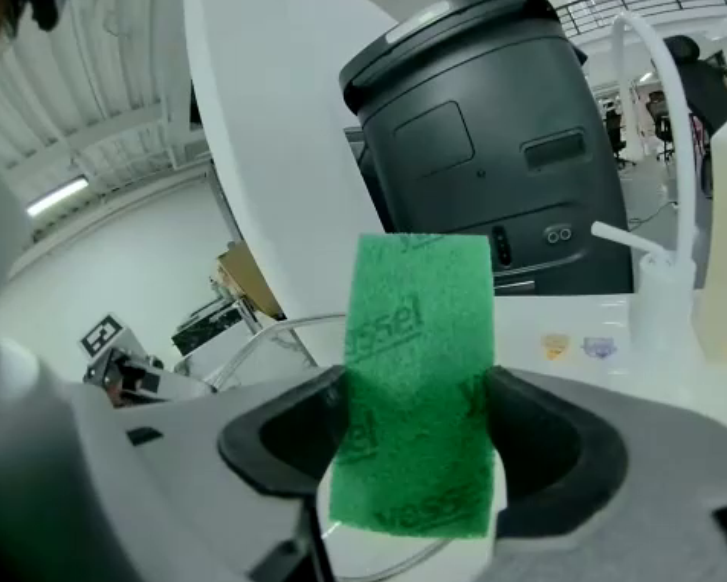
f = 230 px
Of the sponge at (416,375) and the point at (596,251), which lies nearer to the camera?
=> It looks like the sponge at (416,375) is nearer.
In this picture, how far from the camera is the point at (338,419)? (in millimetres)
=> Roughly 109 mm from the viewpoint.
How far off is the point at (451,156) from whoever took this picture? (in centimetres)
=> The depth is 37.5 cm.
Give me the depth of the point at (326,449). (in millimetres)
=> About 100 mm.
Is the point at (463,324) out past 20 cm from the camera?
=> no
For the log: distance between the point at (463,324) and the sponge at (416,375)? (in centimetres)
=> About 3.4 cm apart.
